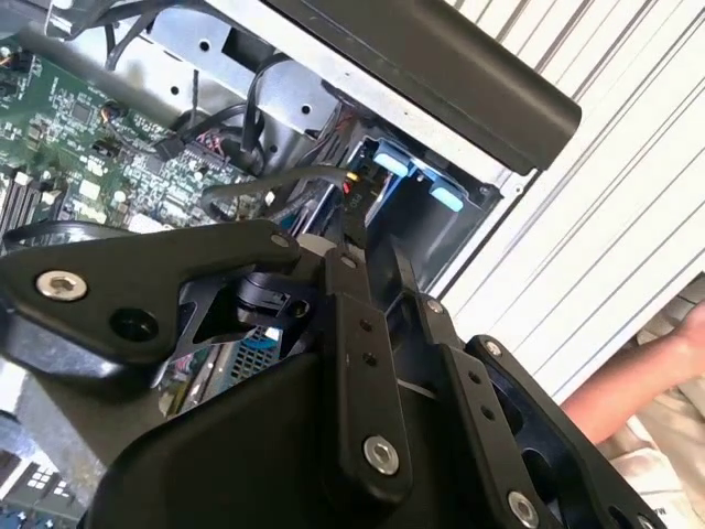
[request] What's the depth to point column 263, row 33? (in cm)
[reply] Estimated at 16.4 centimetres.
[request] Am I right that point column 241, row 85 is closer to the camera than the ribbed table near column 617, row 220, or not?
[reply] Yep.
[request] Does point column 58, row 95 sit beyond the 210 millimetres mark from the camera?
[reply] Yep.
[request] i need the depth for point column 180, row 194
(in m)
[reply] I'd estimate 0.342 metres.
